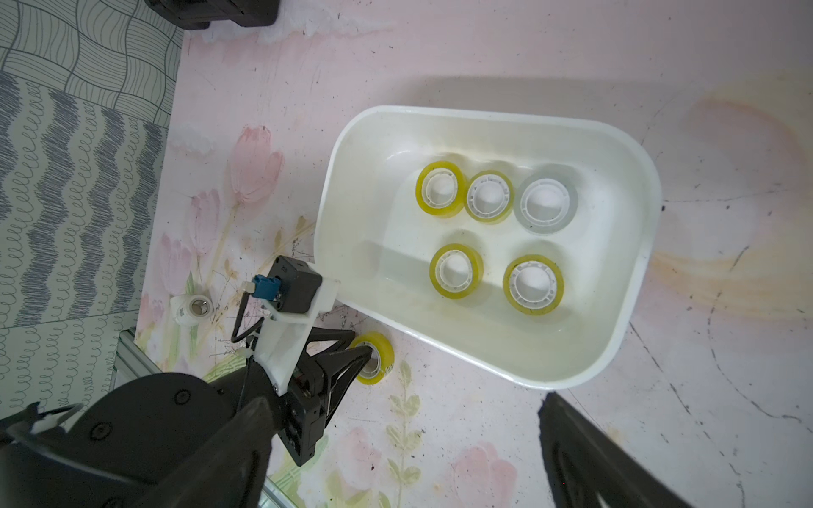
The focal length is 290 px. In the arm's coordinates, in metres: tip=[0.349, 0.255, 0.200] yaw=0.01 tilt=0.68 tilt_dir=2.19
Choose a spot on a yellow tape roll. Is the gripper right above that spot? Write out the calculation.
Yellow tape roll: pixel (455, 267)
Going straight down, the gripper lands at: (487, 325)
Error right in the image ≈ -0.030 m
Error up in the image ≈ 0.048 m
Image right, in the arm's axes = (cos(yaw), sin(yaw)) = (cos(0.01), sin(0.01)) = (1.000, 0.010)
Image up, in the arm's axes = (-sin(yaw), cos(yaw)) = (-0.010, 1.000)
Move = error right · image right + error up · image up = -0.030 · (1.000, 0.010) + 0.048 · (-0.010, 1.000) = (-0.030, 0.048) m
New position = tip + move = (0.349, 0.255) + (-0.030, 0.048) = (0.319, 0.303) m
Length of the move = √((-0.030)² + 0.048²) = 0.057 m
Lined up (within 0.02 m)? 0.057 ≥ 0.02, so no
